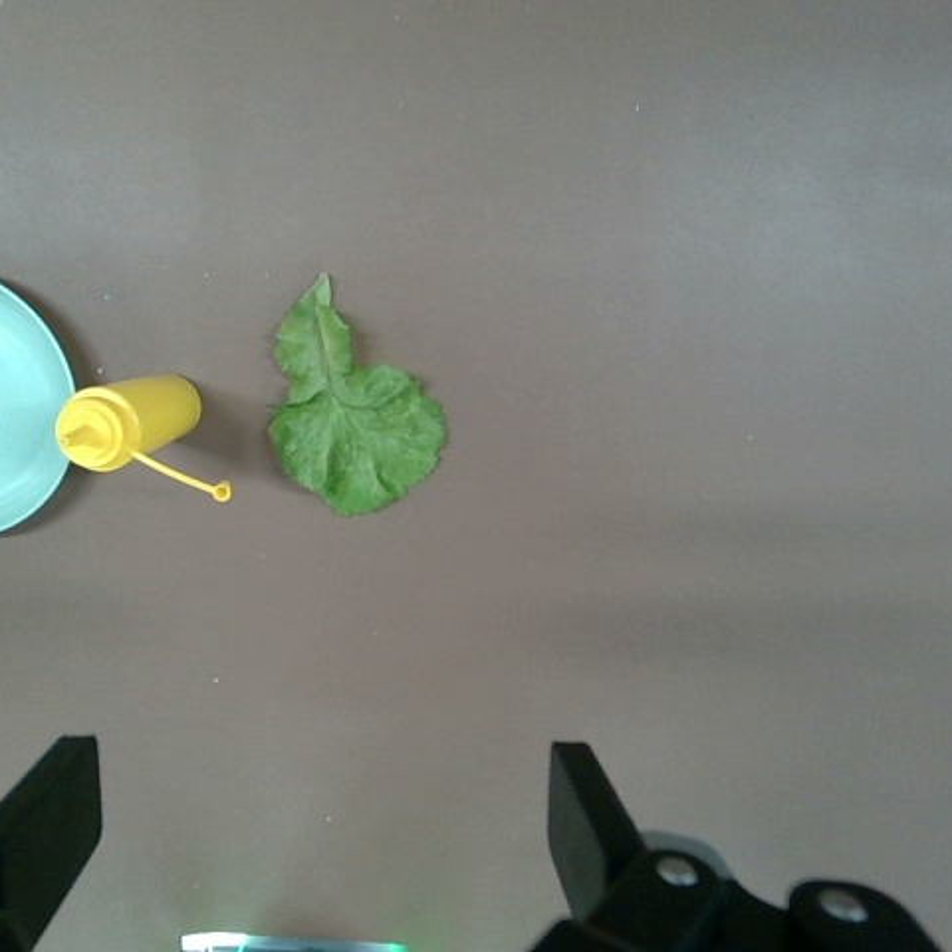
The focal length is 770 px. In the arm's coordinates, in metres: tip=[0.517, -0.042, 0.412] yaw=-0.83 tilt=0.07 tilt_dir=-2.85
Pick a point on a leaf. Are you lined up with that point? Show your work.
Leaf: pixel (357, 431)
Spot straight below the gripper: (379, 460)
Gap right in the image ≈ -0.014 m
Gap up in the image ≈ 0.021 m
Image right, in the arm's axes = (cos(yaw), sin(yaw)) = (cos(-0.83), sin(-0.83)) = (0.675, -0.738)
Image up, in the arm's axes = (-sin(yaw), cos(yaw)) = (0.738, 0.675)
Move = gap right × image right + gap up × image up = -0.014 × (0.675, -0.738) + 0.021 × (0.738, 0.675) = (0.006, 0.025) m
Target = tip + move = (0.517, -0.042) + (0.006, 0.025) = (0.523, -0.017) m
Length of the move = √(0.006² + 0.025²) = 0.026 m
Lined up (within 0.02 m)? 0.026 ≥ 0.02, so no
